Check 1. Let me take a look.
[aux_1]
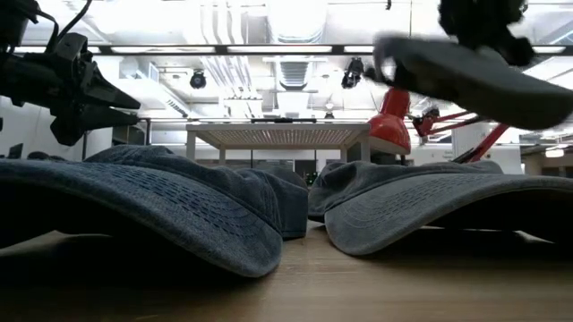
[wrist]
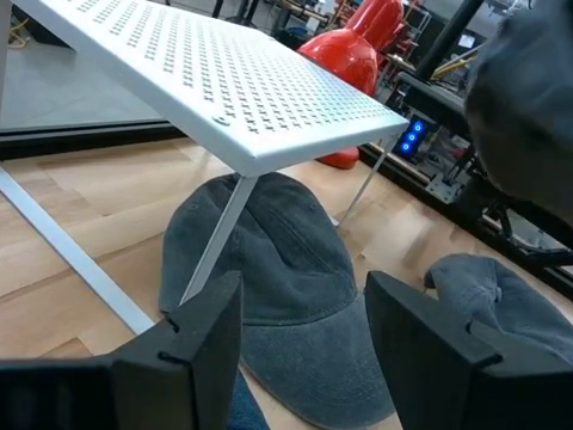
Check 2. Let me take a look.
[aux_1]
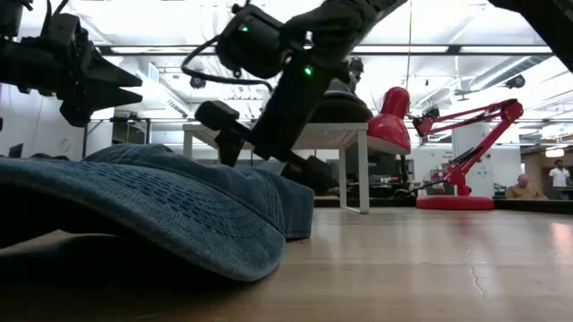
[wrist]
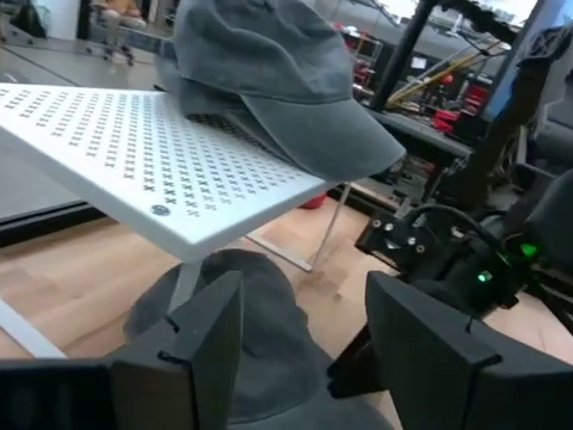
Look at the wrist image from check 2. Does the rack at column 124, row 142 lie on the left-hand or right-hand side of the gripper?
Left
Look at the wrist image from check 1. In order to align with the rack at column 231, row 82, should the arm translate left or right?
Left
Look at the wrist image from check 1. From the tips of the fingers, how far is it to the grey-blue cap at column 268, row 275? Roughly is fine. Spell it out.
Sixteen centimetres
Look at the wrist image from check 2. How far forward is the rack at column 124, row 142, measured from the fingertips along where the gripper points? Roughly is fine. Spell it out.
Fifteen centimetres
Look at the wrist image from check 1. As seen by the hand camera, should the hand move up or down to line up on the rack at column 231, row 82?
Up
